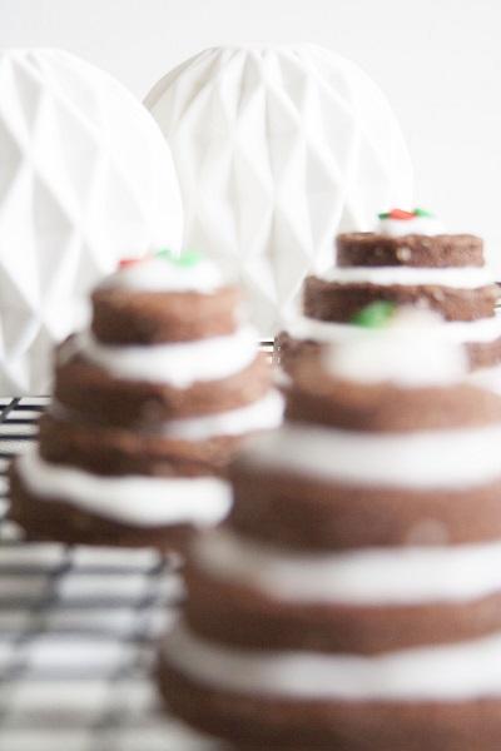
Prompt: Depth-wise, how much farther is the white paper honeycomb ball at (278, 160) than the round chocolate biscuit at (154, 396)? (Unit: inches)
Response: About 8.1 inches.

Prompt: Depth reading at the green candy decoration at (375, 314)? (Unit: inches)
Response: About 17.0 inches.

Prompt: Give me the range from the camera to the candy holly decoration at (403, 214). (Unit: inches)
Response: About 24.2 inches.

